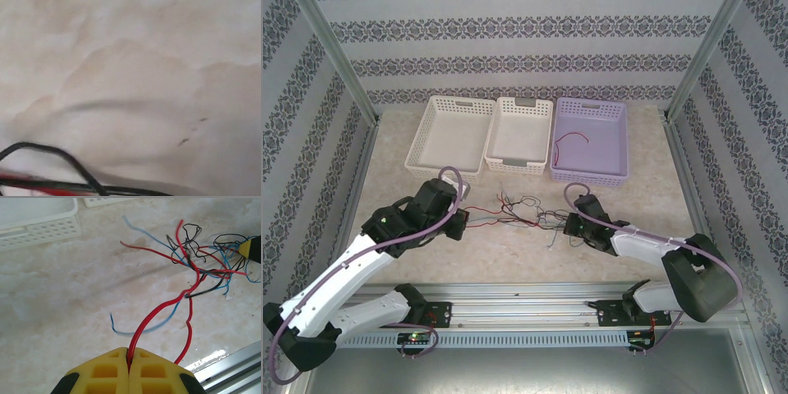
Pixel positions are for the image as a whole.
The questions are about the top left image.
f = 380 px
From where this photo was taken, how far away is point (19,82)?
a. 140mm
b. 44mm
c. 79mm
a. 140mm
Does point (108,30) appear closer to the camera than point (206,158) in this picture?
a. No
b. Yes
a. No
What distance separates point (165,148) from the camera?
a. 112mm
b. 223mm
a. 112mm
